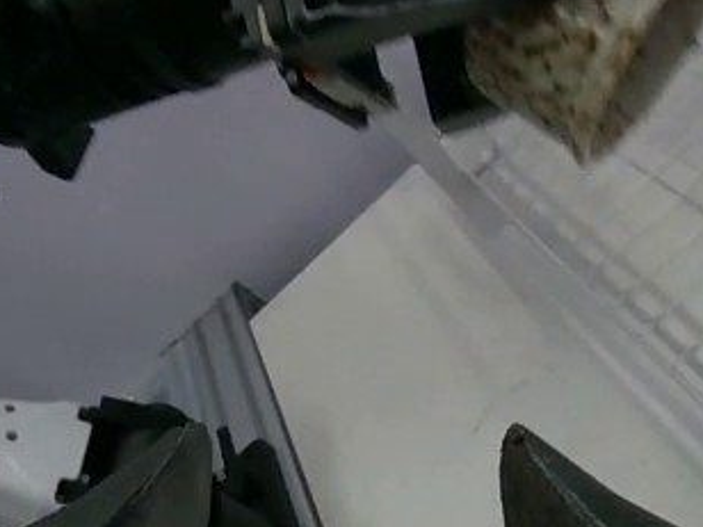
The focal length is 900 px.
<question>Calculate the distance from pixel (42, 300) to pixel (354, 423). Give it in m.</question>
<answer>Straight line: 0.300 metres.</answer>
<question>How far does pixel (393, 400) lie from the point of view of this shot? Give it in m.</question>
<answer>About 0.571 metres.</answer>
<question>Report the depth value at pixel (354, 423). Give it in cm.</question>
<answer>Maybe 58.3 centimetres.</answer>
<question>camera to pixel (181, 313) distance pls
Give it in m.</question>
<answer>About 0.773 metres.</answer>
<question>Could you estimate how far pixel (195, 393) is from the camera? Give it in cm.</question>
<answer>Maybe 72.5 centimetres.</answer>
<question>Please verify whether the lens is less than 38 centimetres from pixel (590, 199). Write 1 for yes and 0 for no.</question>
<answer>0</answer>
